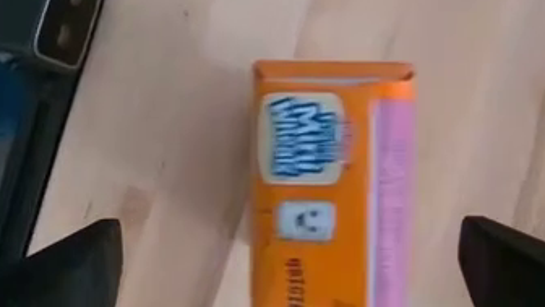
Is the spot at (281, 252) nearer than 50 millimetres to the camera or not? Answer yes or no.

no

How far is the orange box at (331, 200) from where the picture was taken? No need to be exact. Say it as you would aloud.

one hundred twenty-seven millimetres

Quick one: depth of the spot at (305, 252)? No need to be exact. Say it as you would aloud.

one hundred twenty-eight millimetres

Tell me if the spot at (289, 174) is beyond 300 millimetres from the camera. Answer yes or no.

no

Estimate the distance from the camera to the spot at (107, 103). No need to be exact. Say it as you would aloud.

two hundred fifty-one millimetres

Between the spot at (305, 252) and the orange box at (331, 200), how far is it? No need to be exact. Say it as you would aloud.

fourteen millimetres

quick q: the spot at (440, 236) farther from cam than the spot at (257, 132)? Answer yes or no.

yes

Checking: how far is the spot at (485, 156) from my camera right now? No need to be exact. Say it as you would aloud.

two hundred fifty-eight millimetres

